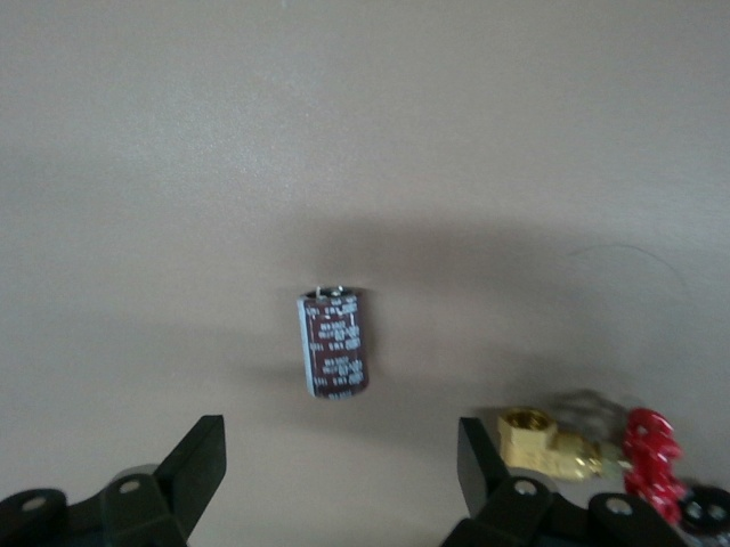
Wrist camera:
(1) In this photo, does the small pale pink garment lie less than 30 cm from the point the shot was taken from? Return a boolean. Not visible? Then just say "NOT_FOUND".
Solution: NOT_FOUND
(2) Where in the image do you see the electrolytic capacitor, and how far from the camera (in cm)? Not visible? Then just say "NOT_FOUND".
Solution: (333, 341), 19.9 cm
